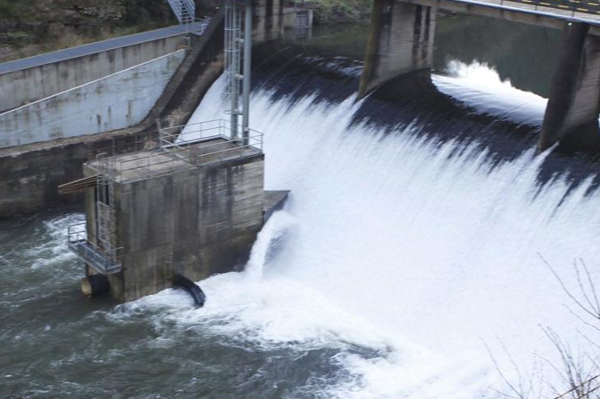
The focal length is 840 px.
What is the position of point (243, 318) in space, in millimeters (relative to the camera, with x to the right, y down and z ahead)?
(-1508, 3176, 22461)

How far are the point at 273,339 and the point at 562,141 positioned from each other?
9634mm

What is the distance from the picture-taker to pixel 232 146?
26.0 metres

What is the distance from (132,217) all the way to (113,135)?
29.6 feet

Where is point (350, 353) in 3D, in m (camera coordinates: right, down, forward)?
(1.22, 3.76, 20.66)

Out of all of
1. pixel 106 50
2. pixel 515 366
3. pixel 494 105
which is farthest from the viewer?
pixel 106 50

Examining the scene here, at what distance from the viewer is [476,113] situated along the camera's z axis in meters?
26.4

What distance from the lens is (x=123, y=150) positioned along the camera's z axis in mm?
31301

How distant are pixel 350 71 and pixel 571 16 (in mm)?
8861

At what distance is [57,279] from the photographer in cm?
2415

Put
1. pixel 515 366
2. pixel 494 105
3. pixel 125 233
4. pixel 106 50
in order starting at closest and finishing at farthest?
pixel 515 366 < pixel 125 233 < pixel 494 105 < pixel 106 50

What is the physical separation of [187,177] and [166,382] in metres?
6.61

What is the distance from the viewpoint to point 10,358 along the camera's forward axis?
20.0 metres

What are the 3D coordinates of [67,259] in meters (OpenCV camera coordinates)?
(-7.15, 1.83, 25.51)

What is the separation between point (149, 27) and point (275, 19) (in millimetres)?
6963

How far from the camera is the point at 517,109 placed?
26.7 meters

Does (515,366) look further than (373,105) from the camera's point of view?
No

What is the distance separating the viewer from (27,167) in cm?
2843

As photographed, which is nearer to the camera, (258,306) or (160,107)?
(258,306)

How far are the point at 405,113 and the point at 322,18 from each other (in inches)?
743

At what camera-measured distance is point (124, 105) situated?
105ft

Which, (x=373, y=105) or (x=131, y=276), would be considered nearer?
(x=131, y=276)
